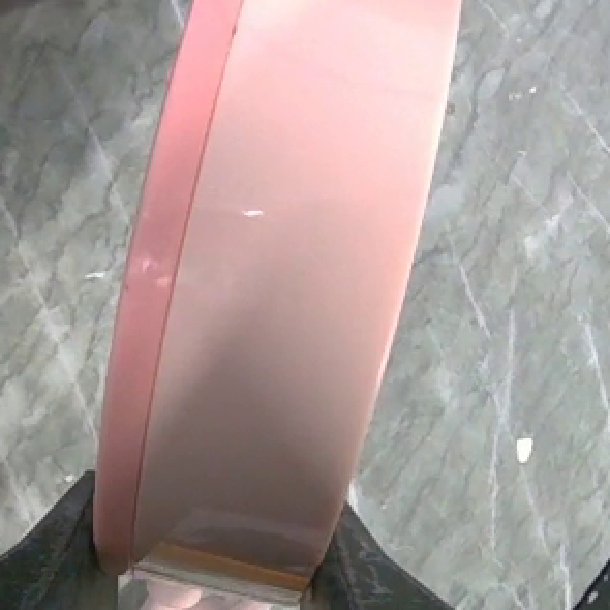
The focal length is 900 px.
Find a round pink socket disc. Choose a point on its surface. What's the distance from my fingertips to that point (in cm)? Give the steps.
Where the fingertips would meet: pixel (219, 495), depth ≈ 14.9 cm
Round pink socket disc: pixel (294, 238), depth ≈ 8.7 cm
Ahead = object depth − fingertip depth = 8.7 − 14.9 = -6.2 cm
Right of the fingertips ≈ 1.0 cm
Down from the fingertips ≈ -3.2 cm
Straight-line distance = √(ahead² + right² + down²) = √((-6.2)² + 1.0² + (-3.2)²) = 7.0 cm
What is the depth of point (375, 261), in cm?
8.8
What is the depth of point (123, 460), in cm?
9.7
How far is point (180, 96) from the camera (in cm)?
8.6
